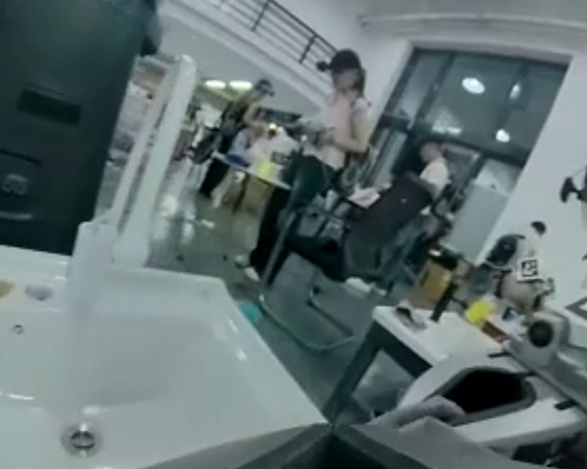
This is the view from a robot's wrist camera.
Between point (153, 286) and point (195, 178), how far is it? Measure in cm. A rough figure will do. It's about 358 centimetres.
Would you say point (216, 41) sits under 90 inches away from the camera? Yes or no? no
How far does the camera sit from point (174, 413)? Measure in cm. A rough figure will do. Depth: 46 centimetres.
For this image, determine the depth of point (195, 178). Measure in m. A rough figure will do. 3.90 metres from the camera.
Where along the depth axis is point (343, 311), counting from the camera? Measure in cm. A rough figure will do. 213 centimetres or so.
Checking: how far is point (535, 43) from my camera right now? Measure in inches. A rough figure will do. I'd estimate 134 inches.
